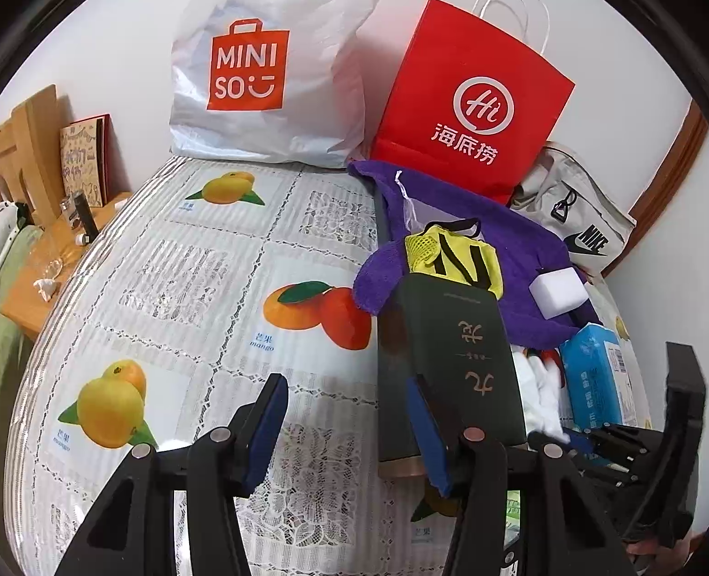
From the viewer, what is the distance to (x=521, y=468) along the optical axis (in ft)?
0.197

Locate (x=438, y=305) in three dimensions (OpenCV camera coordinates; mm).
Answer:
(51, 10, 164)

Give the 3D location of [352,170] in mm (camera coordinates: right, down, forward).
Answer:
(-2, -143, 322)

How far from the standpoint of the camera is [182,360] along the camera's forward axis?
156mm

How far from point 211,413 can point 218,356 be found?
39 mm

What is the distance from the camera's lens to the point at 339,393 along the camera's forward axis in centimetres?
17.6

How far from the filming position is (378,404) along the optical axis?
0.172 m

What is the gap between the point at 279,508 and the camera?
11.9cm

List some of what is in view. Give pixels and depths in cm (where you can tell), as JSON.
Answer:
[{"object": "grey Nike bag", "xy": [580, 229], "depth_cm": 37.4}, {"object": "dark green box", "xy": [457, 357], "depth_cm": 14.4}, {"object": "wooden side table", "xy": [55, 266]}, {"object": "red paper bag", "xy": [475, 106], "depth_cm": 28.5}, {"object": "white Miniso bag", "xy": [269, 79], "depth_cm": 20.8}]

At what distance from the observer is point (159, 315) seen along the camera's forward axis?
168 mm

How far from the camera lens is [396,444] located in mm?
133

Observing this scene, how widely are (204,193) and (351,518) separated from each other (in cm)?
31.8

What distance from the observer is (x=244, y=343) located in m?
0.178

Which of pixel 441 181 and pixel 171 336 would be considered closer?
pixel 171 336

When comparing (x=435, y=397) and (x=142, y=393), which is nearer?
(x=435, y=397)

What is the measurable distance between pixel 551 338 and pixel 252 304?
290 mm

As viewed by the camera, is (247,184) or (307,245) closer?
(307,245)

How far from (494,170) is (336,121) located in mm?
236
